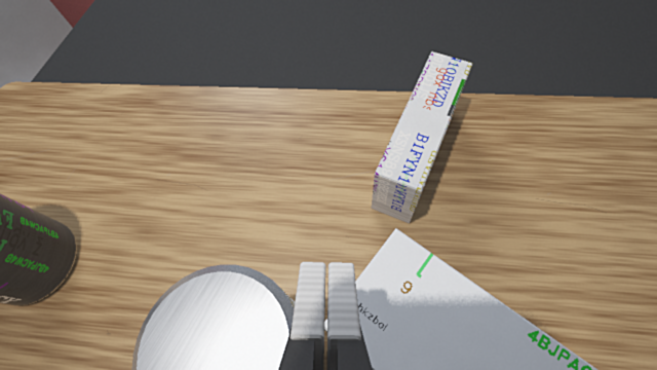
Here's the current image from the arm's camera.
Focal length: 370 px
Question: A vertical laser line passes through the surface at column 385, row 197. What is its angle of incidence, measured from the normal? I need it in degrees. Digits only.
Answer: 90

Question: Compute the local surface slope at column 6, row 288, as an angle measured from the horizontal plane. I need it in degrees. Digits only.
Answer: 90

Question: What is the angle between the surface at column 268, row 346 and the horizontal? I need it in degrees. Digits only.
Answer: 0

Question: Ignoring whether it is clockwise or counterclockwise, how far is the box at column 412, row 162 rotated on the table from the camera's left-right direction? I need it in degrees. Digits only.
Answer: 65

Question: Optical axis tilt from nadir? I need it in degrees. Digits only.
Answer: 26

